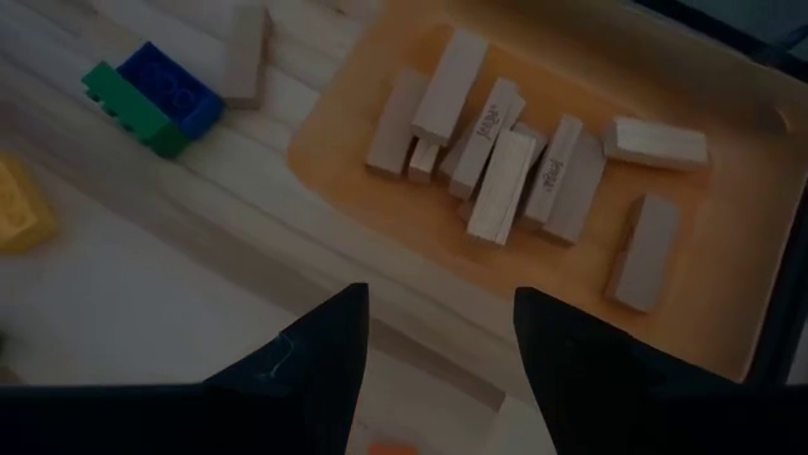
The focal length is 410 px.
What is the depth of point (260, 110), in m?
0.29
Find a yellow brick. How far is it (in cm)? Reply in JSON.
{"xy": [29, 226], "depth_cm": 25.0}
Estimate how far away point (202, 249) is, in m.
0.27
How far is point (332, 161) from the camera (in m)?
0.28
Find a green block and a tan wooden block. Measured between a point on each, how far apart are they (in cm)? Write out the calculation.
Green block: pixel (128, 106), depth ≈ 25.6 cm
Tan wooden block: pixel (452, 80), depth ≈ 25.7 cm
Difference in the image plane ≈ 20.5 cm
Depth difference = 25.7 − 25.6 = 0.1 cm
Distance = √(difference in the image plane² + depth difference²) = √(20.5² + 0.1²) = 20.5 cm
